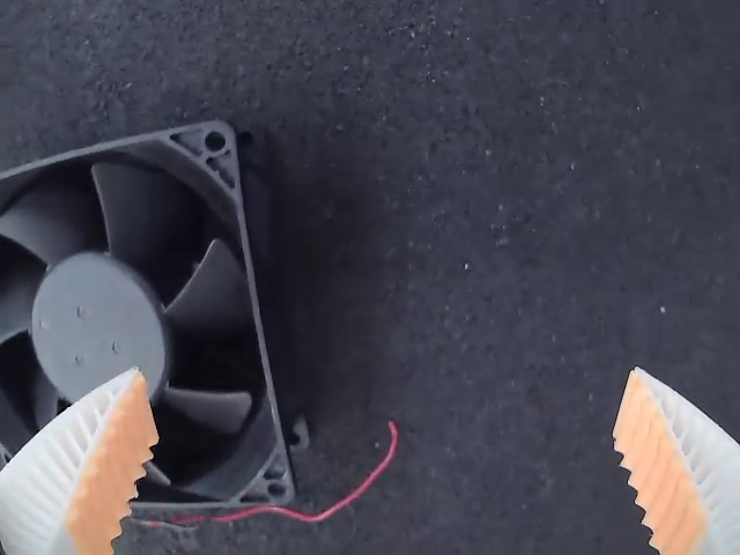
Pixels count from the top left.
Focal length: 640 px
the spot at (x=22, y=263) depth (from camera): 15 centimetres.
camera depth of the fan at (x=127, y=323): 14 centimetres.
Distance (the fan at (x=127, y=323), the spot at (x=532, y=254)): 11 centimetres.
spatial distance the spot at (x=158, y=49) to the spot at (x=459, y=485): 16 centimetres.
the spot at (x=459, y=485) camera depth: 18 centimetres.
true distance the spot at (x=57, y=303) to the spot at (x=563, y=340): 14 centimetres.
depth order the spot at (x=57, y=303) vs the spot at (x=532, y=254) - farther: The spot at (x=532, y=254).
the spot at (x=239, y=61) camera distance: 16 centimetres.
